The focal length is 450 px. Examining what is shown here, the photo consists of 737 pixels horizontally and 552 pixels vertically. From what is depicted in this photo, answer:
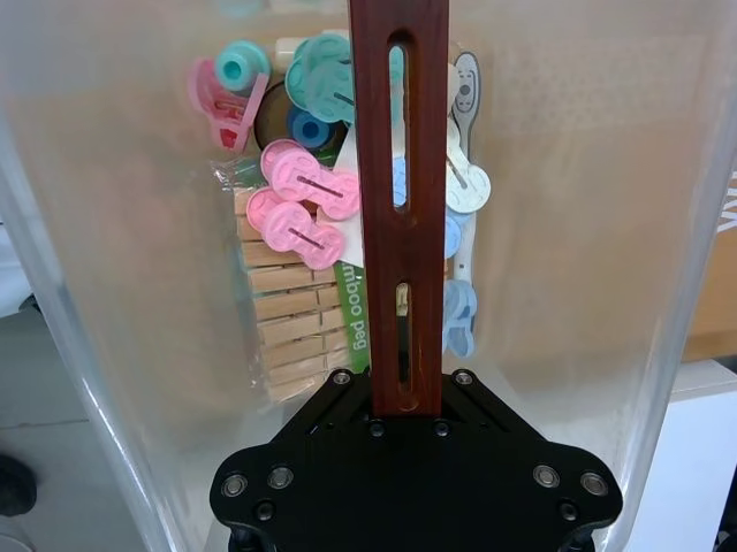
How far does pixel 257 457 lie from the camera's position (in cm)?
11.5

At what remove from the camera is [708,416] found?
391 millimetres

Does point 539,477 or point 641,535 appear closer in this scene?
point 539,477

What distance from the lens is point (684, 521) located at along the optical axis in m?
0.440

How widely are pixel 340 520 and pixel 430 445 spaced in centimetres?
3.0

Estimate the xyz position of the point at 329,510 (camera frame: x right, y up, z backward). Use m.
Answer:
(-0.008, -0.053, -0.102)

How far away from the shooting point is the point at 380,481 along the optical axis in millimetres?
108

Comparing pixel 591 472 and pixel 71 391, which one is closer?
pixel 591 472

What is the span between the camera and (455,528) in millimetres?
98

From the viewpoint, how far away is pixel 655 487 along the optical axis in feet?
1.365

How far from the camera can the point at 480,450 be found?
0.116 meters

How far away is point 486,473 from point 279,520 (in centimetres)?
5.0

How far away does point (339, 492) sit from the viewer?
0.348 feet

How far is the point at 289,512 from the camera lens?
10.2cm

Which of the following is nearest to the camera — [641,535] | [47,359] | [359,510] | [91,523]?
[359,510]

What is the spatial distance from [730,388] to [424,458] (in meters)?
0.412

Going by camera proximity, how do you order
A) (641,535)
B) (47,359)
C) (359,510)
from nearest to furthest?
(359,510) < (641,535) < (47,359)

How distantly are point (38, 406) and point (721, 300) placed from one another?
1140 mm

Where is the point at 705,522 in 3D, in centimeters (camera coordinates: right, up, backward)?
(33.6, -24.4, -44.5)

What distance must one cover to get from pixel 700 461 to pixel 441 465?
1.419 ft

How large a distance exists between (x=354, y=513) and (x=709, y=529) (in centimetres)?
53.2

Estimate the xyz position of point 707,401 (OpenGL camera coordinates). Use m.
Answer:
(0.294, -0.108, -0.385)
